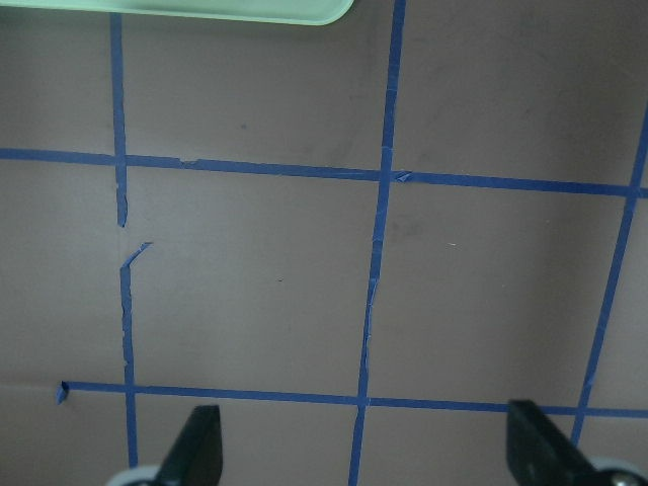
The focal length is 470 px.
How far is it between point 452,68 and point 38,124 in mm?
372

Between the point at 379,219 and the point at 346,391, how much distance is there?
188 millimetres

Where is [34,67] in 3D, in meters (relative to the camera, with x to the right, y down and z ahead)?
(-0.254, -0.156, 0.410)

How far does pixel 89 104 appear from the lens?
41.8 centimetres

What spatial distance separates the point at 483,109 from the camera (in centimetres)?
42.2

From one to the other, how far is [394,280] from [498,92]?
0.197 meters

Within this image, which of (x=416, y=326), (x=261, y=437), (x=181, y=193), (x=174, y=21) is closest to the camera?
(x=174, y=21)

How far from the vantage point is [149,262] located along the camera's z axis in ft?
1.501

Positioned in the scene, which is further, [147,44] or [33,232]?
[33,232]

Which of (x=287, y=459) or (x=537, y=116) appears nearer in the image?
(x=537, y=116)

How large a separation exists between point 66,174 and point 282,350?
0.875ft

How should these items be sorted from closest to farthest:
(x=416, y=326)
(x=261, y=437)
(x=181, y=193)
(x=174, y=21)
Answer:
(x=174, y=21) < (x=181, y=193) < (x=416, y=326) < (x=261, y=437)

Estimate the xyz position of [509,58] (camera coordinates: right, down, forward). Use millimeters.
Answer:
(161, -163, 410)

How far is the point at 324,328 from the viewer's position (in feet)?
1.565

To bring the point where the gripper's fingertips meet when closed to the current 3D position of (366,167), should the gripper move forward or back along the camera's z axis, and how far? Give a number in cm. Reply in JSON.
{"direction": "forward", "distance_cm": 27.4}

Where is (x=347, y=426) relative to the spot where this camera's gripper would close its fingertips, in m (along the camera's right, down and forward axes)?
(0.012, 0.139, 0.348)

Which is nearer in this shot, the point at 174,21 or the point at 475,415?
the point at 174,21

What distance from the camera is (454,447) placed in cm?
51.6

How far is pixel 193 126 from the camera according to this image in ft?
1.390

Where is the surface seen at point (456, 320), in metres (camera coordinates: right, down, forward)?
(0.133, 0.077, 0.476)

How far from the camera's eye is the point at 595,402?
502mm

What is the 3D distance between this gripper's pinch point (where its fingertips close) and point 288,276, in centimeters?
30.7

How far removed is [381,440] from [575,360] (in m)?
0.222

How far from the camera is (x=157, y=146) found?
16.86 inches

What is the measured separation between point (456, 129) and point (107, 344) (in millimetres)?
402

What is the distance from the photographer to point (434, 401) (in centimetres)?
50.0

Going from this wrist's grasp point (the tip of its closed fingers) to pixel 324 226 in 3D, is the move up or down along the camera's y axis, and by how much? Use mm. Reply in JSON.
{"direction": "up", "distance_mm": 75}
